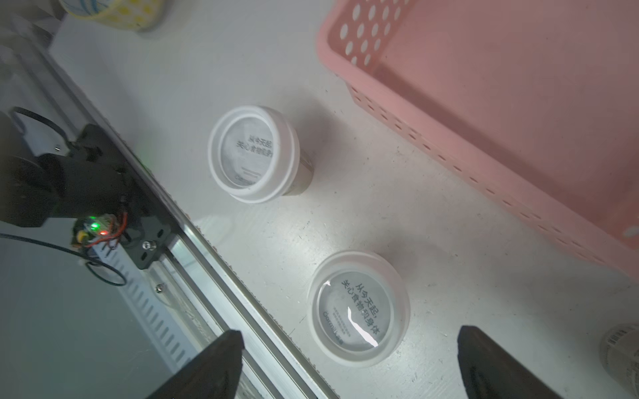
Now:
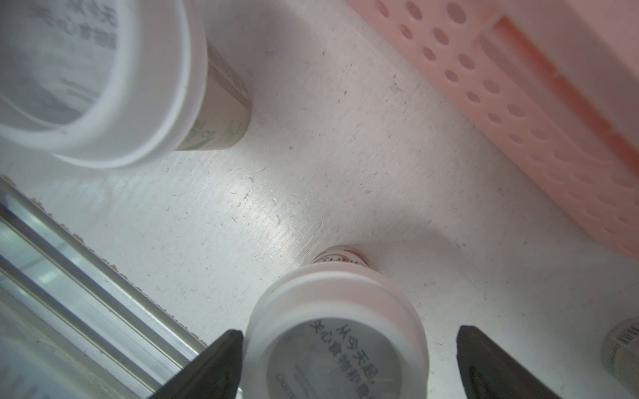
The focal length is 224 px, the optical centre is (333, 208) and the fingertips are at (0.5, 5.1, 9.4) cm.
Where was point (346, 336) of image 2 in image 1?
[361, 291]
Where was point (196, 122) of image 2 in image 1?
[292, 181]
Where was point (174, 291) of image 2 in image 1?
[262, 283]
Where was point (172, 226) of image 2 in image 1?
[265, 242]
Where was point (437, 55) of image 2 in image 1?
[415, 137]
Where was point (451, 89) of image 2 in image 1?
[430, 153]
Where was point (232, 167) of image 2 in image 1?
[301, 205]
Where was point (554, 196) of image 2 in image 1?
[516, 216]
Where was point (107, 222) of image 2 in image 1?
[230, 239]
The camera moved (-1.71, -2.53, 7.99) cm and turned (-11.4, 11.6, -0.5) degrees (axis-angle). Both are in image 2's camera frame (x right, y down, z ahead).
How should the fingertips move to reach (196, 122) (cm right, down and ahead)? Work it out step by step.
In image 1: (292, 181)
Lens distortion: small
Corrected for the turn = (292, 181) rotated by (11.4, -11.6, 0.5) degrees = (240, 130)
Disparity in x = 240 - 196 = 44 px
Pixels from centre = 240 - 333 = -93 px
Depth = (focal length * move right - pixels from centre * move ahead) / disparity = (224 * (-1.71) - (-93) * 7.99) / 44 = (-383.04 - (-743.07)) / 44 = 360.03 / 44 = 8.2 cm
Right of the camera ≈ -5.1 cm
Down from the camera ≈ -3.0 cm
From the fingertips = (right, down, depth) - fingertips = (-5.1, -3.0, 8.2) - (0.5, 5.1, 9.4) = (-5.6, -8.1, -1.2) cm
Is that point where the fingertips would close? no
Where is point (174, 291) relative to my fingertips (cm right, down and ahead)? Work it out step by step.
In image 1: (262, 283)
Lens distortion: small
Corrected for the turn = (262, 283) rotated by (11.4, -11.6, 0.5) degrees = (212, 239)
Disparity in y = 239 - 291 = -52 px
Pixels from centre = 239 - 208 = 31 px
Depth = (focal length * move down - pixels from centre * move ahead) / disparity = (224 * (-2.53) - 31 * 7.99) / (-52) = (-566.72 - 247.69) / (-52) = -814.41 / (-52) = 15.7 cm
Right of the camera ≈ -11.2 cm
Down from the camera ≈ 5.4 cm
From the fingertips = (right, down, depth) - fingertips = (-11.2, 5.4, 15.7) - (0.5, 5.1, 9.4) = (-11.7, 0.3, 6.3) cm
Is that point where the fingertips would close? no
